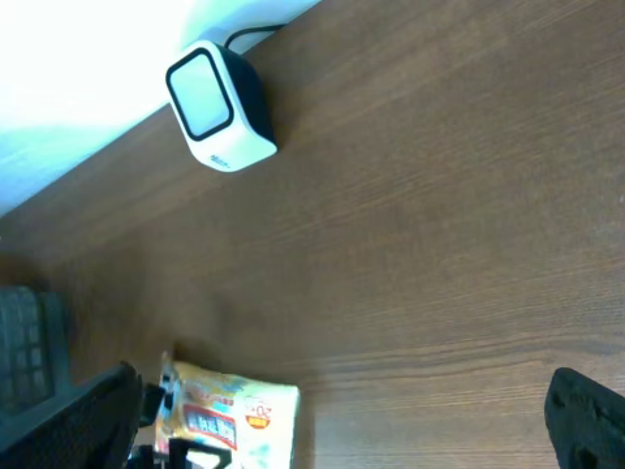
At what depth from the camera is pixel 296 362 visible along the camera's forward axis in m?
0.482

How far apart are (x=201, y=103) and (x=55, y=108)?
0.261 metres

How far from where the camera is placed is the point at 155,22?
0.472m

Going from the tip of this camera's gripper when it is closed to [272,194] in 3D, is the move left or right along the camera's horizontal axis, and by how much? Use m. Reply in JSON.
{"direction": "left", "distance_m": 0.053}

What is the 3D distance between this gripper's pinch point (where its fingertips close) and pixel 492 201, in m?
0.318

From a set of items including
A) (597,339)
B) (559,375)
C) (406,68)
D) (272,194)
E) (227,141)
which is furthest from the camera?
(272,194)

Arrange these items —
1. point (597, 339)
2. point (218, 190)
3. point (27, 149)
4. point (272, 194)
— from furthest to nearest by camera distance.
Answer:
point (27, 149)
point (218, 190)
point (272, 194)
point (597, 339)

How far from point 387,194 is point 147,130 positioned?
407 mm

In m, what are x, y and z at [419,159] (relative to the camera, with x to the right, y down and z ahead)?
(0.105, -0.073, 0.406)

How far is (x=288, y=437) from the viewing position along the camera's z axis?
1.493 feet

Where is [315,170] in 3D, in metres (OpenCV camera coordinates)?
(0.005, -0.072, 0.473)

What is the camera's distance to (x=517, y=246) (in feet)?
1.159

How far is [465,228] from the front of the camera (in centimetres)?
37.8

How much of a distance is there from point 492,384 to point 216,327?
1.120 ft

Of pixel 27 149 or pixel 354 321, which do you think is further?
pixel 27 149

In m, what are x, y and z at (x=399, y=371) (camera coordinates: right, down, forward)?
(0.086, 0.135, 0.412)

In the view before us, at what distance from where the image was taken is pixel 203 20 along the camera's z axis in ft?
1.578

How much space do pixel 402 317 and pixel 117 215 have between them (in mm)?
490

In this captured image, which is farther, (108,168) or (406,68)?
(108,168)

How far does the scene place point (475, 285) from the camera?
0.372 metres

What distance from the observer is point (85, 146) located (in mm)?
708

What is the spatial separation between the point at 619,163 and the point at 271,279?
36.3 centimetres

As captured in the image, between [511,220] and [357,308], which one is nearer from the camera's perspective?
[511,220]

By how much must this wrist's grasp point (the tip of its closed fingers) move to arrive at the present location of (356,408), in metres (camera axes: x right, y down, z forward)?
(0.039, 0.147, 0.344)

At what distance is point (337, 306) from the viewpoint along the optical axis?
453 mm

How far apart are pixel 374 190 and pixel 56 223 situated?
0.631 meters

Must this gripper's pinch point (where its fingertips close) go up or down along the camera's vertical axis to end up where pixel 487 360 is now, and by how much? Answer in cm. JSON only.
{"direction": "down", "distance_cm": 7.7}
